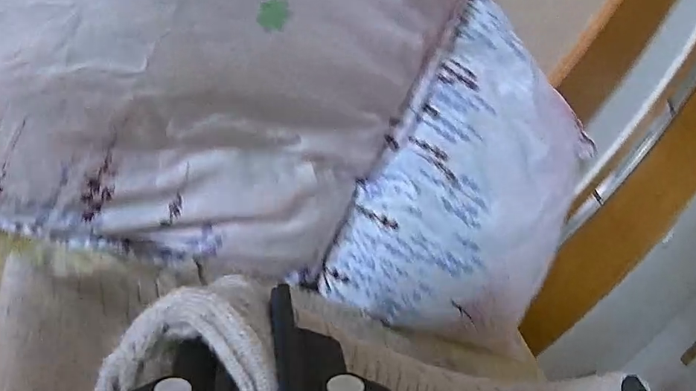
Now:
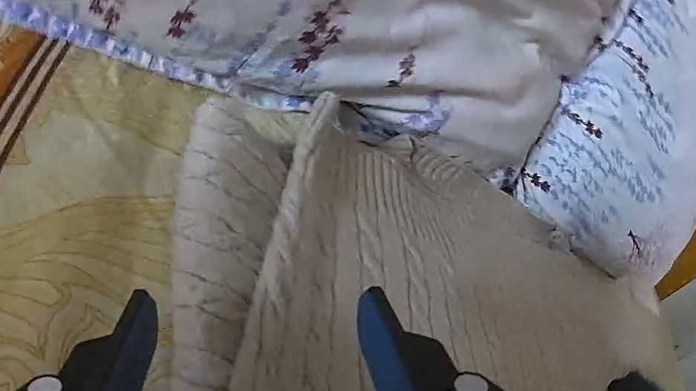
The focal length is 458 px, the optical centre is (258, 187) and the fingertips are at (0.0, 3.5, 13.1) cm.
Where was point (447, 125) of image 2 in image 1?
[222, 248]
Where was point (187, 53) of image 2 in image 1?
[5, 212]
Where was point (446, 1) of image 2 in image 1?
[203, 150]
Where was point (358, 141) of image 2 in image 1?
[150, 267]
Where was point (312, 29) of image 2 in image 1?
[88, 192]
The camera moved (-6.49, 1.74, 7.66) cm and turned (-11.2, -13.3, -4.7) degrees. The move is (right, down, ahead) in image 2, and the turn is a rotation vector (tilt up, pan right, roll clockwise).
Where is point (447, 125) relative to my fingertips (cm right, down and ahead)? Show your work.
Match in image 1: (222, 248)
Lens distortion: too large to triangulate
Depth ≈ 26.4 cm
Right of the camera ≈ 11.7 cm
Down from the camera ≈ -3.8 cm
From the fingertips = (right, down, depth) − fingertips = (11.7, -3.8, 26.4) − (0.0, 3.5, 13.1) = (11.7, -7.3, 13.3) cm
Would the fingertips close on that exact spot? no
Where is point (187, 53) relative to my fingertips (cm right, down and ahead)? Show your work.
Match in image 1: (5, 212)
Lens distortion: too large to triangulate
Depth ≈ 22.5 cm
Right of the camera ≈ -3.6 cm
Down from the camera ≈ -6.9 cm
From the fingertips = (right, down, depth) − fingertips = (-3.6, -6.9, 22.5) − (0.0, 3.5, 13.1) = (-3.6, -10.4, 9.4) cm
Would the fingertips close on that exact spot? no
